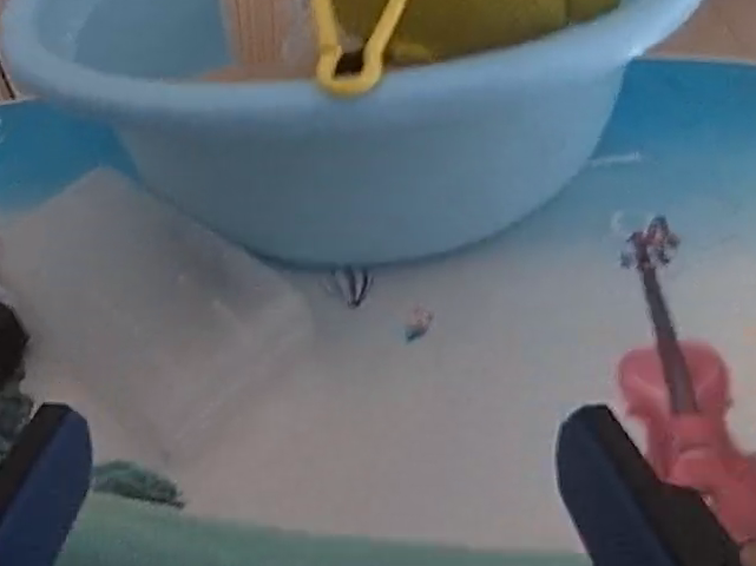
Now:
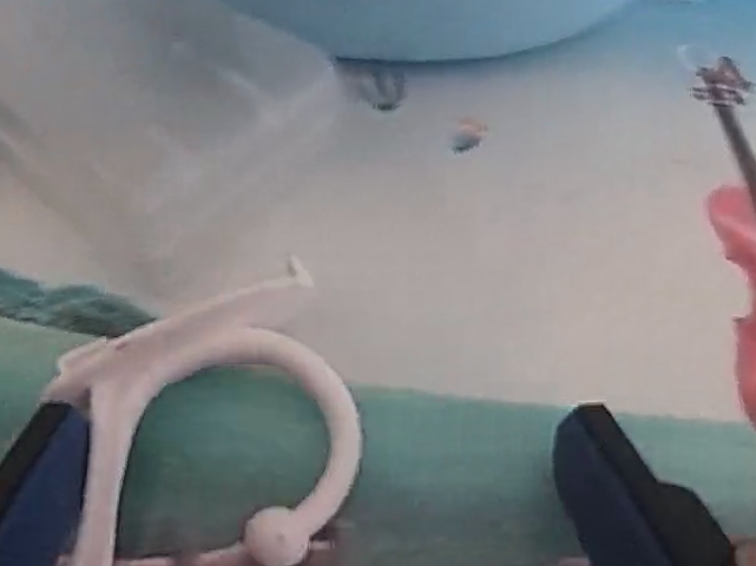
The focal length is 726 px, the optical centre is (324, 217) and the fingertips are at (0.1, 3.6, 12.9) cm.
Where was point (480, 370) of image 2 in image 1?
[415, 520]
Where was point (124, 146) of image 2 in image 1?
[142, 365]
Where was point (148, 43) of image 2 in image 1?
[159, 273]
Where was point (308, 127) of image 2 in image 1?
[281, 342]
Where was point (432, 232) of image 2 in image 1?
[383, 414]
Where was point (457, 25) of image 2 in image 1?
[405, 236]
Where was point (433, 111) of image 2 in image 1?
[391, 305]
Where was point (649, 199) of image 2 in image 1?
[568, 368]
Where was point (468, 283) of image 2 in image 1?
[409, 454]
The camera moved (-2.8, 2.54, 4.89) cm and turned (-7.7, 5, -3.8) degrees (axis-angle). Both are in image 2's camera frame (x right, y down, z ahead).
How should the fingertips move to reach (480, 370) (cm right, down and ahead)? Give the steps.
Match in image 1: (415, 520)
Lens distortion: large, but it has little effect on this depth
With the camera's turn undone = (415, 520) rotated by (7.7, -5, 3.8) degrees = (332, 412)
Parallax in x = 332 - 480 = -148 px
Pixels from centre = 332 - 324 = 8 px
Depth = (focal length × move right - pixels from centre × move ahead) / parallax = (726 × (-2.8) - 8 × 4.89) / (-148) = (-2032.8 - 39.12) / (-148) = -2071.92 / (-148) = 14.0 cm
Right of the camera ≈ 3.1 cm
Down from the camera ≈ 3.1 cm
Offset = (right, down, depth) - fingertips = (3.1, 3.1, 14.0) - (0.1, 3.6, 12.9) = (3.0, -0.5, 1.1) cm
Between the fingers? maybe
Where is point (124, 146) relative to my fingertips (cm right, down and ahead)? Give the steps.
Match in image 1: (142, 365)
Lens distortion: too large to triangulate
Depth ≈ 13.9 cm
Right of the camera = (x - centre x) × depth / focal length = (124 - 324) × 13.9 / 726 = -3.8 cm
Down from the camera = (y - centre y) × depth / focal length = (146 - 217) × 13.9 / 726 = -1.4 cm
Offset = (right, down, depth) - fingertips = (-3.8, -1.4, 13.9) - (0.1, 3.6, 12.9) = (-3.9, -5.0, 1.0) cm
Between the fingers? no
